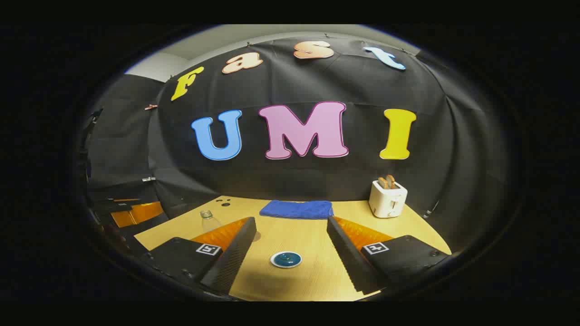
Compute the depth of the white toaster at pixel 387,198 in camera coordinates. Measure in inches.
The white toaster at pixel 387,198 sits about 19.4 in away.
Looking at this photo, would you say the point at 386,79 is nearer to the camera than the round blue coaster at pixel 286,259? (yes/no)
no
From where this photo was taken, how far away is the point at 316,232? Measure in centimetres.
It's roughly 53.5 cm from the lens.
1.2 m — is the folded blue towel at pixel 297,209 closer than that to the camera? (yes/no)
yes
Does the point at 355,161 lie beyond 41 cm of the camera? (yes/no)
yes
